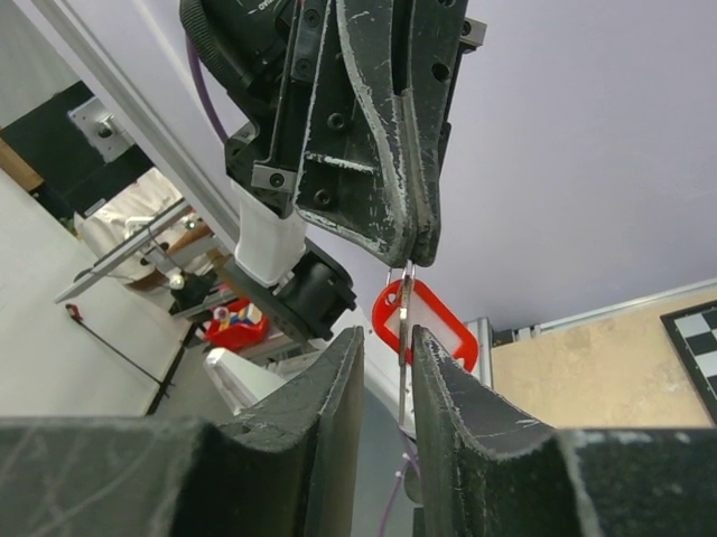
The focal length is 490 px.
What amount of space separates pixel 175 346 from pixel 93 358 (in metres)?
0.579

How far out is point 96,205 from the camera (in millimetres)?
1111

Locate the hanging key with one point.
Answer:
(403, 375)

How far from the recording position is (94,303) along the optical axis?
9.237 ft

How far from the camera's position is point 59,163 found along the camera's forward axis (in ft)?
3.518

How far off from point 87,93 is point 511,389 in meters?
1.040

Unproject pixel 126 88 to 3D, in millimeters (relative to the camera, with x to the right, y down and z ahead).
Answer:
(-338, -262, 731)

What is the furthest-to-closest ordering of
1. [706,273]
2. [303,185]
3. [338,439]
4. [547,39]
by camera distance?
1. [706,273]
2. [547,39]
3. [303,185]
4. [338,439]

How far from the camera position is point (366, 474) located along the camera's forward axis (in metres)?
0.799

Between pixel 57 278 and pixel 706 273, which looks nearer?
pixel 706 273

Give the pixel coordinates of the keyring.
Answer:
(404, 272)

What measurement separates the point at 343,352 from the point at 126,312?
3.181 metres

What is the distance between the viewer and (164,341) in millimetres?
3141

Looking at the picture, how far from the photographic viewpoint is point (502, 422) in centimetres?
7.4

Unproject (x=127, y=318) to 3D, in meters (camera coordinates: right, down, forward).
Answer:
(-1.372, 0.298, 2.970)

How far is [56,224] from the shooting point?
275.8 cm

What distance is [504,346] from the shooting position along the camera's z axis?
85.6 centimetres

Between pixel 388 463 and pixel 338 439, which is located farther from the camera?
pixel 388 463

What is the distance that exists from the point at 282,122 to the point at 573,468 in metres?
0.196
